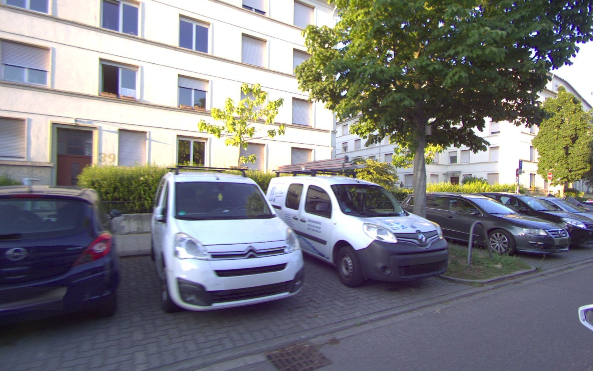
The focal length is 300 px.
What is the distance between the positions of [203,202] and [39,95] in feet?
40.1

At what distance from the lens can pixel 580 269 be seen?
625cm

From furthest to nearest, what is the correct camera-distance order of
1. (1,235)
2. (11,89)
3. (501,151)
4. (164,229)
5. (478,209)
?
1. (501,151)
2. (11,89)
3. (478,209)
4. (164,229)
5. (1,235)

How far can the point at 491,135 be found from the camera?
1424 inches

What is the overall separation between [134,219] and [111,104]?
836 cm

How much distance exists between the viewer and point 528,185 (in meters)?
35.3

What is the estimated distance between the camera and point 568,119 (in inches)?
1116

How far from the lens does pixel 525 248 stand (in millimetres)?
7137

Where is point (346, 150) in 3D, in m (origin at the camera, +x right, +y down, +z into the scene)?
(8.32, -6.22, 52.54)

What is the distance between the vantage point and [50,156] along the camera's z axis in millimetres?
13127

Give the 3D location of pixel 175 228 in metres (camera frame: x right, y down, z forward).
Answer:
(-1.48, 0.47, 3.66)

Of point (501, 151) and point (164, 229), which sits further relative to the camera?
point (501, 151)

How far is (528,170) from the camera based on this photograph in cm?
3541

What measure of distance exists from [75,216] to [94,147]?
12.0 meters

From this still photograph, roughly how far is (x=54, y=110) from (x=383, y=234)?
15.1 meters

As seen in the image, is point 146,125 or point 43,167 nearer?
point 43,167

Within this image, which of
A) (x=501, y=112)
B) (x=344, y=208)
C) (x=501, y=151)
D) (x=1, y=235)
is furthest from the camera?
(x=501, y=151)

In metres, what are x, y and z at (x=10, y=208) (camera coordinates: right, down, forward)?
(-3.48, 0.24, 3.67)

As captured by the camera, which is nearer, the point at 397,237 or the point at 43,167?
the point at 397,237

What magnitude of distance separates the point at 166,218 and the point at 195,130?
1328cm

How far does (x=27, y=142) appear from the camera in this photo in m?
12.7

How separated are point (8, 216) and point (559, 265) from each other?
9.65 m

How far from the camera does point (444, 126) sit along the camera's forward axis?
27.2 feet
